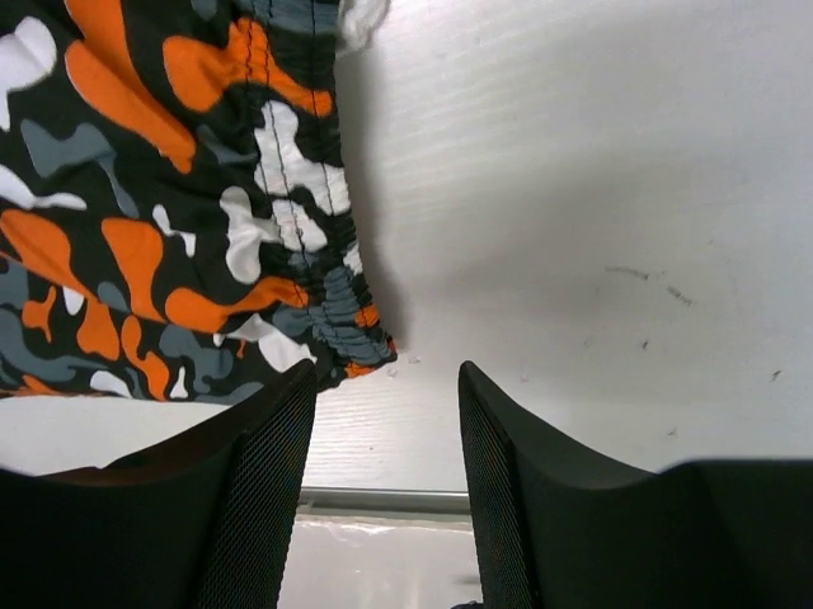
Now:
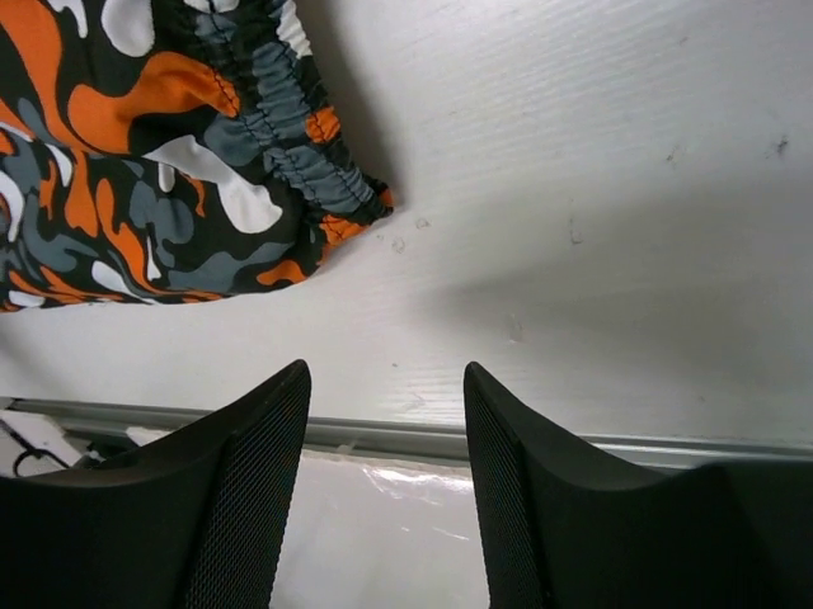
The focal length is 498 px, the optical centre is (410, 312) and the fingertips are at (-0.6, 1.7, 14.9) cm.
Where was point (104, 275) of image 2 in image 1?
[101, 381]
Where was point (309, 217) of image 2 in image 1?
[335, 362]
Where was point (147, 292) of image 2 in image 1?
[154, 400]
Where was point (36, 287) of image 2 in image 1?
[2, 387]
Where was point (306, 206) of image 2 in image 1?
[336, 356]
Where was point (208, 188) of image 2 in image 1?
[251, 340]
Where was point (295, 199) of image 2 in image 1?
[331, 354]
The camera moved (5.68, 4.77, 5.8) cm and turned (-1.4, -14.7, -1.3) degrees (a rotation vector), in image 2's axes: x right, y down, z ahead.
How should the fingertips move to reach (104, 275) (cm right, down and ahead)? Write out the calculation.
Match in image 1: (101, 381)
Lens distortion: small
Corrected for the turn = (101, 381) rotated by (1.4, 14.7, 1.3) degrees = (256, 357)
Parallax in x = 256 - 104 = 152 px
Pixels from centre = 256 - 410 = -154 px
Depth = (focal length × move right - pixels from centre × move ahead) / parallax = (498 × 5.68 - (-154) × 5.8) / 152 = (2828.64 - (-893.2)) / 152 = 3721.84 / 152 = 24.5 cm
Right of the camera ≈ -15.3 cm
Down from the camera ≈ -1.9 cm
From the fingertips = (right, down, depth) - fingertips = (-15.3, -1.9, 24.5) - (-0.6, 1.7, 14.9) = (-14.7, -3.6, 9.6) cm
Between the fingers? no
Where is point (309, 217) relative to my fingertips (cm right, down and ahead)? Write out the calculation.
Match in image 1: (335, 362)
Lens distortion: small
Corrected for the turn = (335, 362) rotated by (1.4, 14.7, 1.3) degrees = (463, 349)
Parallax in x = 463 - 309 = 154 px
Pixels from centre = 463 - 410 = 53 px
Depth = (focal length × move right - pixels from centre × move ahead) / parallax = (498 × 5.68 - 53 × 5.8) / 154 = (2828.64 - 307.4) / 154 = 2521.24 / 154 = 16.4 cm
Right of the camera = (x - centre x) × depth / focal length = (309 - 410) × 16.4 / 498 = -3.3 cm
Down from the camera = (y - centre y) × depth / focal length = (217 - 312) × 16.4 / 498 = -3.1 cm
From the fingertips = (right, down, depth) - fingertips = (-3.3, -3.1, 16.4) - (-0.6, 1.7, 14.9) = (-2.7, -4.8, 1.5) cm
Between the fingers? no
